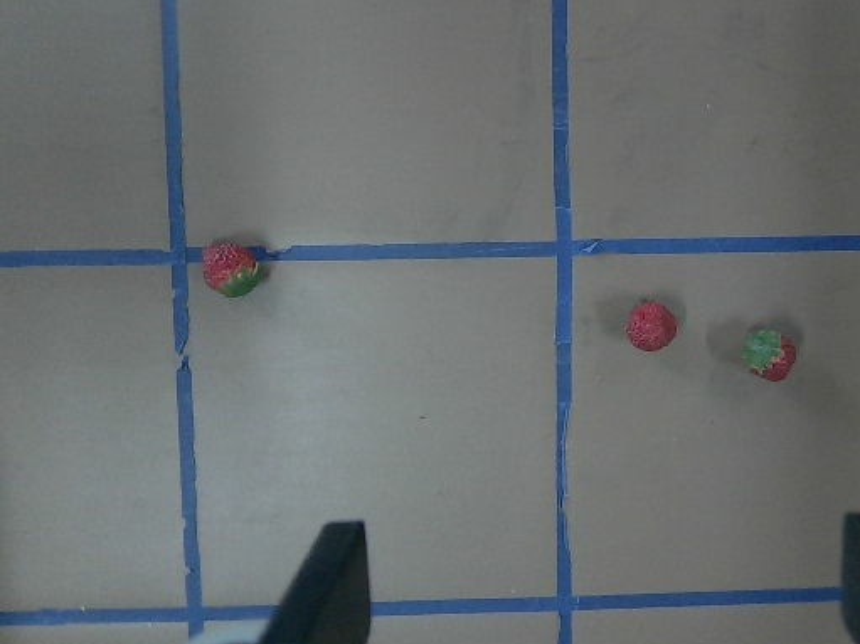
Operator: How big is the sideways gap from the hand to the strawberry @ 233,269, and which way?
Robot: Roughly 19.9 cm left for the strawberry @ 233,269.
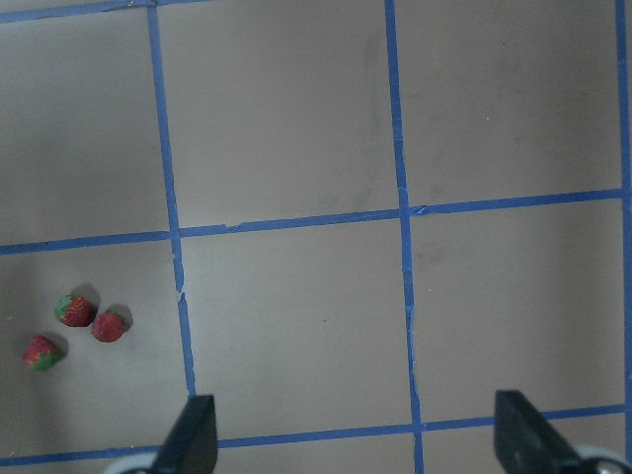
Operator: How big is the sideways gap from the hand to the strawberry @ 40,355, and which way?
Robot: Roughly 30.0 cm left for the strawberry @ 40,355.
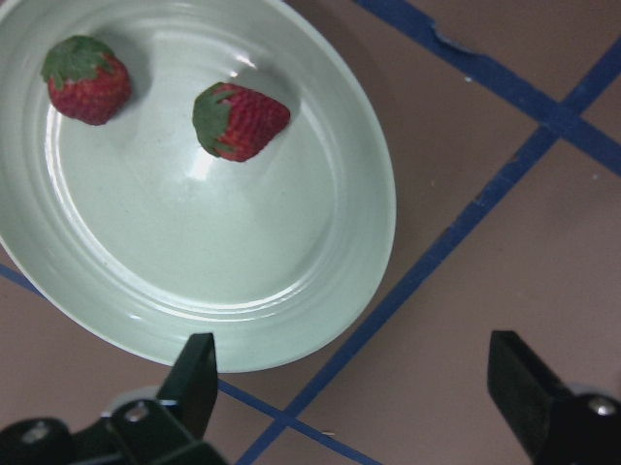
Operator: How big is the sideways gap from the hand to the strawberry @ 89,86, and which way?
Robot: Roughly 10.0 cm left for the strawberry @ 89,86.
